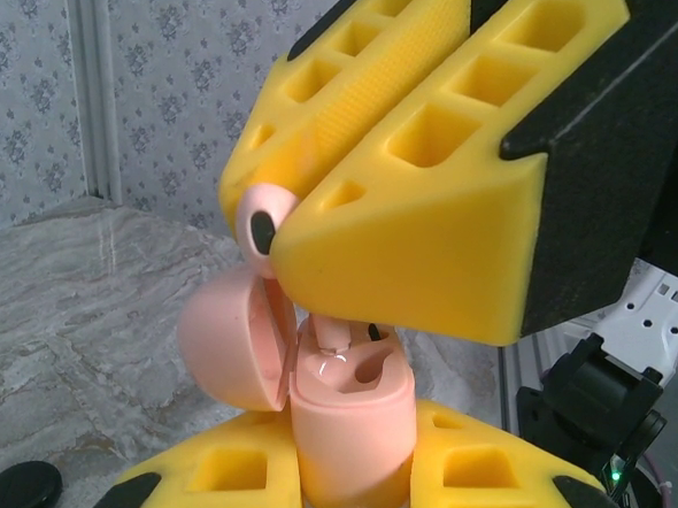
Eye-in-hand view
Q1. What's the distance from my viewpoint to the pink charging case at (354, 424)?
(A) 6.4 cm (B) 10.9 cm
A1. A

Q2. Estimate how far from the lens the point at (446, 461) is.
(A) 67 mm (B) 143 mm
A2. A

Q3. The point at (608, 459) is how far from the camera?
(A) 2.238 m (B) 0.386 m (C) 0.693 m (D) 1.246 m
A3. B

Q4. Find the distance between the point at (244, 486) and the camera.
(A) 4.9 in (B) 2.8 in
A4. B

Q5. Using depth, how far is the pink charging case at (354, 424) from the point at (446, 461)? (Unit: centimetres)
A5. 1.6 cm.

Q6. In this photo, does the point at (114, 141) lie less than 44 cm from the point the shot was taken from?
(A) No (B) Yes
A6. A

